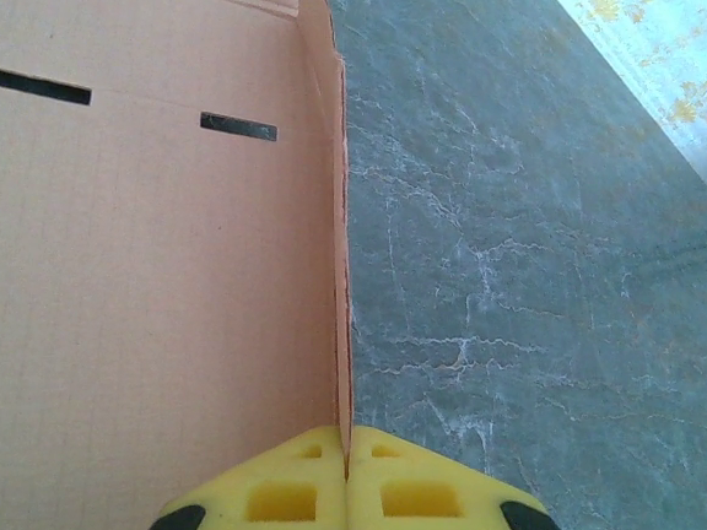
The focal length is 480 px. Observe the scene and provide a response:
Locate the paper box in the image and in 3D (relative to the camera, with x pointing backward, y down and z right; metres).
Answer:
[134,285], at (-0.110, 0.005, -0.051)

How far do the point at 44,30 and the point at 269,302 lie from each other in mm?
88

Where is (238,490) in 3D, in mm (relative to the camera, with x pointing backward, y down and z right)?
(-68, 32, -16)

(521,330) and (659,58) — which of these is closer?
(521,330)

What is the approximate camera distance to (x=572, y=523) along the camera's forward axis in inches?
7.65

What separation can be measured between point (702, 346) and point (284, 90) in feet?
1.204

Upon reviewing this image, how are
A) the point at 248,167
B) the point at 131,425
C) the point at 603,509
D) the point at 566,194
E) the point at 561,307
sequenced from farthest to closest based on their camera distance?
the point at 566,194
the point at 561,307
the point at 603,509
the point at 248,167
the point at 131,425

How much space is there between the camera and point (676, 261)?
379mm

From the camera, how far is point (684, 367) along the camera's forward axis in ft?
1.054

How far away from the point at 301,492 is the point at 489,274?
158 mm

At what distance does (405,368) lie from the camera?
163 millimetres

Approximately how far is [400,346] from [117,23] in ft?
0.422

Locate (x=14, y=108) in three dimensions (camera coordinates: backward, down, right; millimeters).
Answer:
(-108, -36, -78)

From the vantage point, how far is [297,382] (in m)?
0.124

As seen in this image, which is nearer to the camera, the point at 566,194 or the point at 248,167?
the point at 248,167

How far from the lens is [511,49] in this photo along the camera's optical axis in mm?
303

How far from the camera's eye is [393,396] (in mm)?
156

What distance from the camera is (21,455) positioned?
9.0 cm
